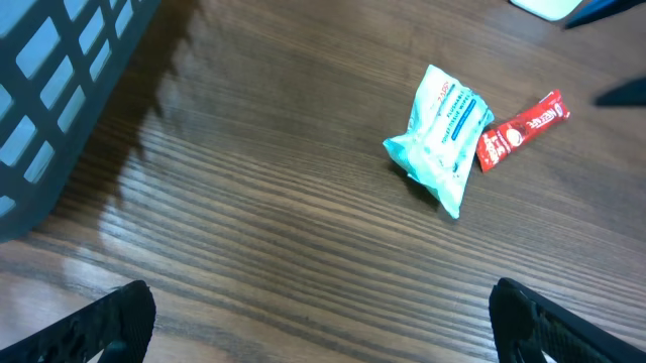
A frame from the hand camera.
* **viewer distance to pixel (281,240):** 231 mm.
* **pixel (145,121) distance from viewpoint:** 241 mm.
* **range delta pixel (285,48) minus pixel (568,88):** -90 mm.
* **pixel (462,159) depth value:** 267 mm.
